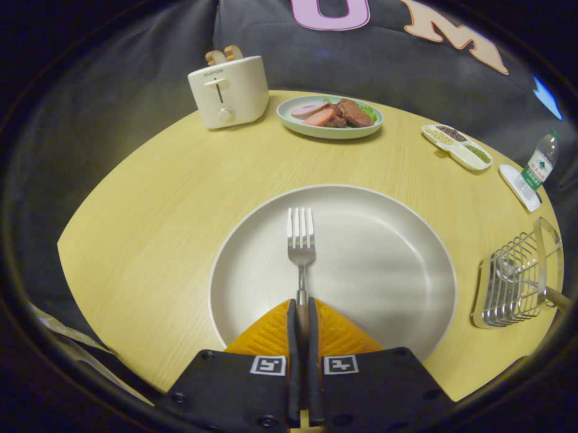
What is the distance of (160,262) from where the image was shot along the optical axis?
19.9 centimetres

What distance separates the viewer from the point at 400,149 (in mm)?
296

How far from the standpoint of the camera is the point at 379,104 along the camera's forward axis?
46.0cm

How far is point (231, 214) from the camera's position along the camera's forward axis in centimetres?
23.1

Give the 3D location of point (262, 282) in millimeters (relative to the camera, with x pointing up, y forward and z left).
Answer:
(-66, 166, 24)

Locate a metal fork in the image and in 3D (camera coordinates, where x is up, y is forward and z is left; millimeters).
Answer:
[300,243], at (-28, 179, -11)

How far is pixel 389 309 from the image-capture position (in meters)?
0.14

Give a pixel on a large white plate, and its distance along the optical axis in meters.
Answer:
[386,259], 0.167 meters

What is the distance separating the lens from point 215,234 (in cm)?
21.5

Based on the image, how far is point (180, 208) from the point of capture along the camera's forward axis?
24.8 cm

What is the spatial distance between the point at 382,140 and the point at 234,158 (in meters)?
0.26

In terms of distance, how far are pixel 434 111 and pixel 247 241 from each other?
68.6cm

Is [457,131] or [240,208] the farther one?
[457,131]

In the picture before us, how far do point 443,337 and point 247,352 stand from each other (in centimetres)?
15.1

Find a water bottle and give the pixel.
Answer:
[540,161]

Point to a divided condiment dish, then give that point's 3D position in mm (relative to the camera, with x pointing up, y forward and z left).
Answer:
[458, 146], at (176, 281, -347)

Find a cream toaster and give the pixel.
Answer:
(228, 90)

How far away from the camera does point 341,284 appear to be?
0.16 m

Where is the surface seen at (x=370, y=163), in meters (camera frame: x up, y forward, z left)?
(0.092, 0.272, -0.120)

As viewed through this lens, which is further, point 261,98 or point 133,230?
point 261,98

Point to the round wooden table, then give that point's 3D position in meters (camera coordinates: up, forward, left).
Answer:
(153, 203), at (0.026, 0.263, 0.212)

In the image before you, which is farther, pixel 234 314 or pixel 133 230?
pixel 133 230

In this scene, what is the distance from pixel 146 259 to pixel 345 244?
239 mm
